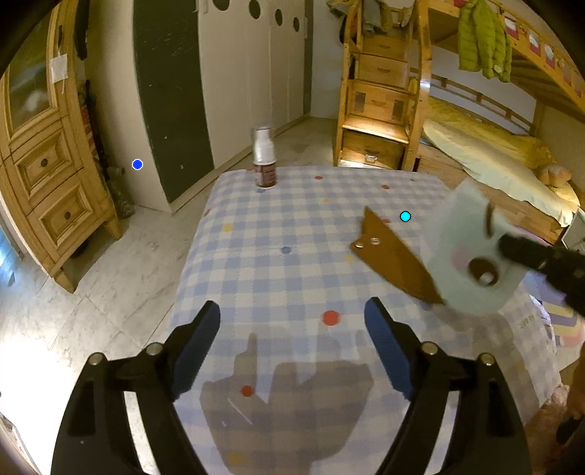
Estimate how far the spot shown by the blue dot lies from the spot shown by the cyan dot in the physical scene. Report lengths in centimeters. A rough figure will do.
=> 109 cm.
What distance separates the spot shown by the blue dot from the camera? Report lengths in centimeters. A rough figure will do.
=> 82 cm.
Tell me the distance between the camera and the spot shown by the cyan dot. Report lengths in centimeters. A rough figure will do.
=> 29 cm.
